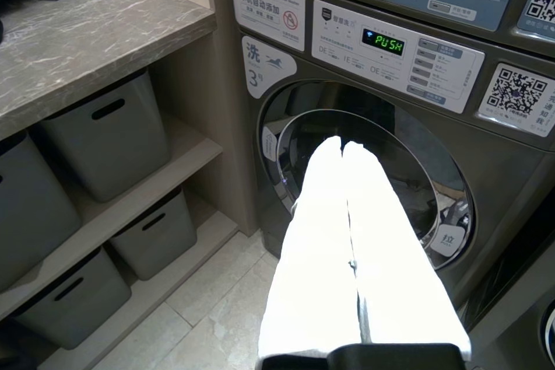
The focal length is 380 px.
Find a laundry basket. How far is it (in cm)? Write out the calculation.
Location: (105, 133)
Edges: (68, 164), (160, 116)
Size in the image = sqrt((160 - 68)**2 + (164 - 116)**2) = 104 px
Real size ~ 22.8 cm
Depth = focal length * real size / size in the image = 380 * 22.8 / 104 = 83.3 cm
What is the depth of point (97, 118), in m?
0.806
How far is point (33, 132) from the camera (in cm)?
77.7
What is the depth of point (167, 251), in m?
1.248
